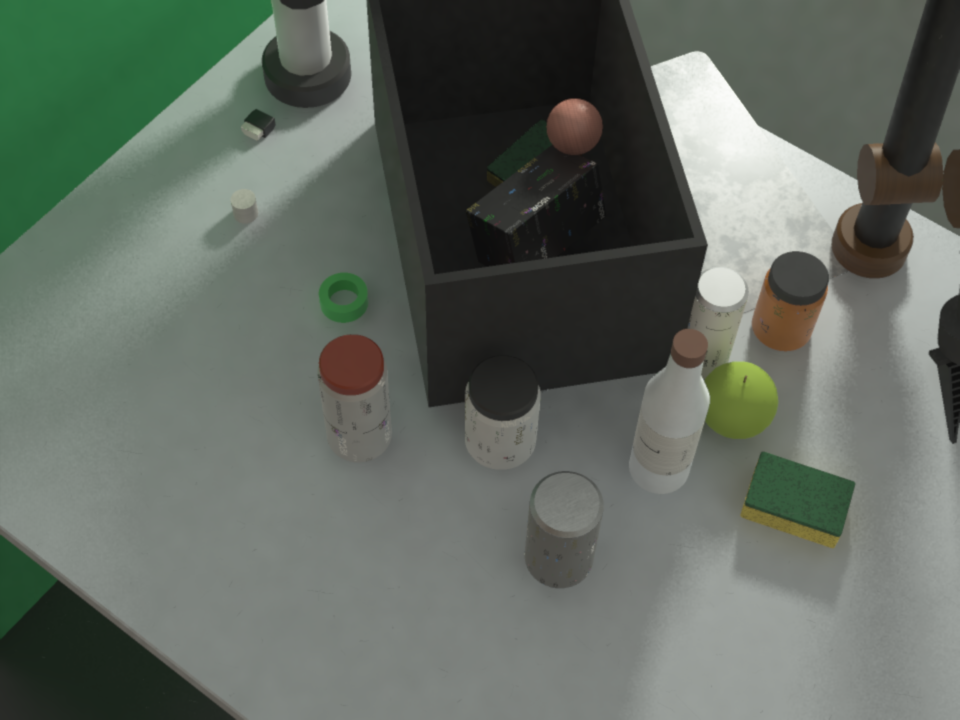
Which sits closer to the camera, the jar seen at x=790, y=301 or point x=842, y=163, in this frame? the jar seen at x=790, y=301
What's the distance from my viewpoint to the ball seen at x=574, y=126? 1.50 metres
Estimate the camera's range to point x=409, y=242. 1.44 metres
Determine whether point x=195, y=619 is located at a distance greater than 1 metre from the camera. yes
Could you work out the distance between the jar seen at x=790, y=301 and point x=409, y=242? 0.38 metres
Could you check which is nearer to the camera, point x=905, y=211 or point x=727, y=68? point x=905, y=211
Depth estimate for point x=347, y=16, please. 1.79 metres
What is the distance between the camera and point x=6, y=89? 1.60 metres
